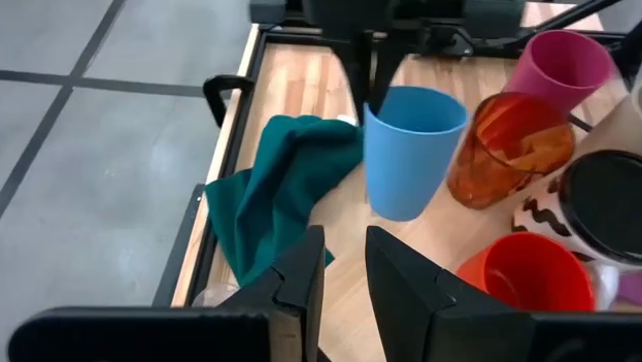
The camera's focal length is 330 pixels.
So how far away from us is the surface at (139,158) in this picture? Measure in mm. 1619 mm
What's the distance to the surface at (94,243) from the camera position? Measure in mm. 1418 mm
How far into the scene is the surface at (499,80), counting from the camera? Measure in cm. 66.6 cm
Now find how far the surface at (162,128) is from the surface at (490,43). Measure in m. 1.547 m
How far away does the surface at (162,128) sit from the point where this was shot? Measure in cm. 170.3 cm
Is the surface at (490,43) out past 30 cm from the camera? yes
